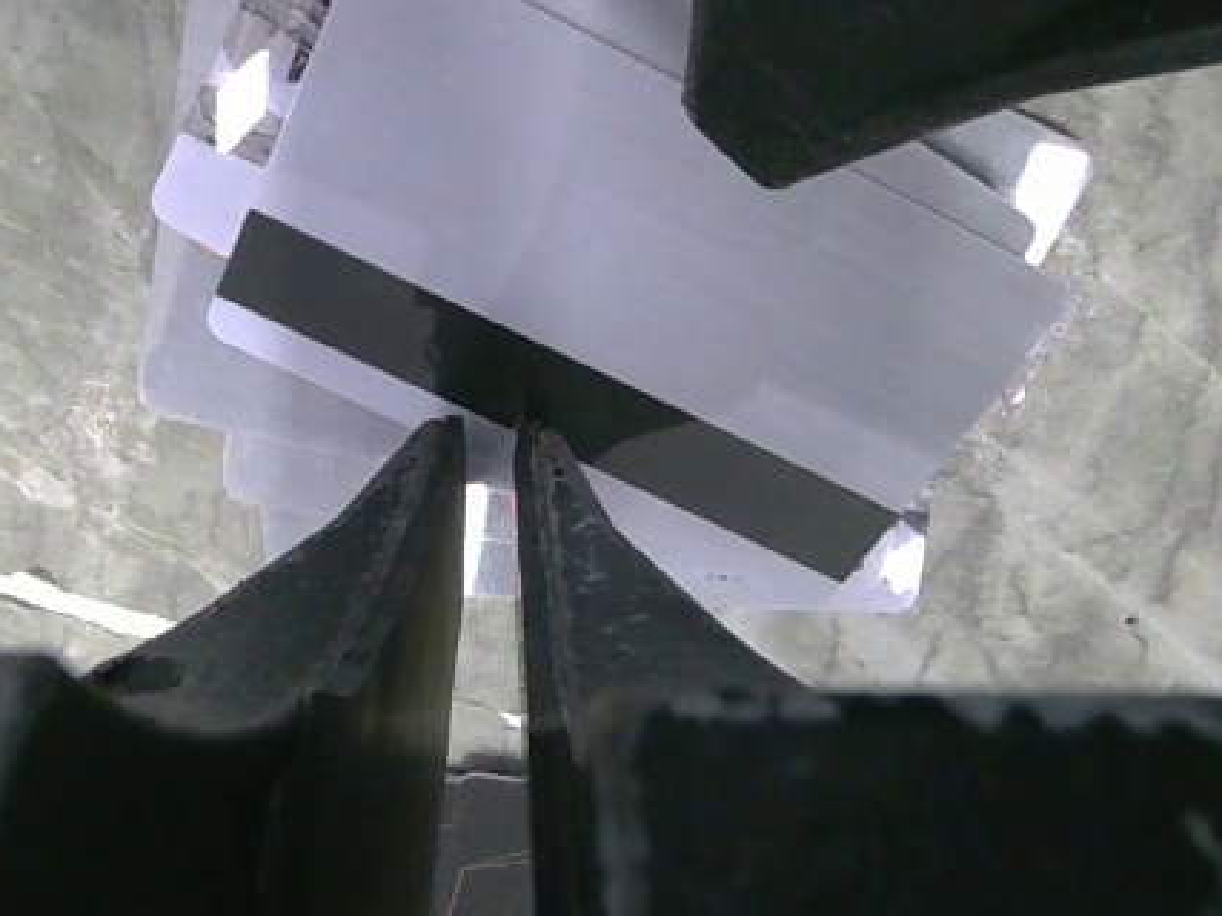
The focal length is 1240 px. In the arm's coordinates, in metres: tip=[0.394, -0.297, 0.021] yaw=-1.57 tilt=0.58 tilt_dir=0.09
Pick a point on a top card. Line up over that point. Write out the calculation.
Top card: at (593, 301)
Where the gripper would land: (495, 428)
Offset right in the image ≈ 0.012 m
Offset up in the image ≈ 0.018 m
Image right, in the arm's axes = (cos(yaw), sin(yaw)) = (cos(-1.57), sin(-1.57)) = (0.001, -1.000)
Image up, in the arm's axes = (-sin(yaw), cos(yaw)) = (1.000, 0.001)
Move = offset right × image right + offset up × image up = 0.012 × (0.001, -1.000) + 0.018 × (1.000, 0.001) = (0.018, -0.012) m
New position = tip + move = (0.394, -0.297) + (0.018, -0.012) = (0.412, -0.309) m
Distance to move = √(0.018² + (-0.012)²) = 0.022 m
Lined up before the move (within 0.02 m)? 0.022 ≥ 0.02, so no
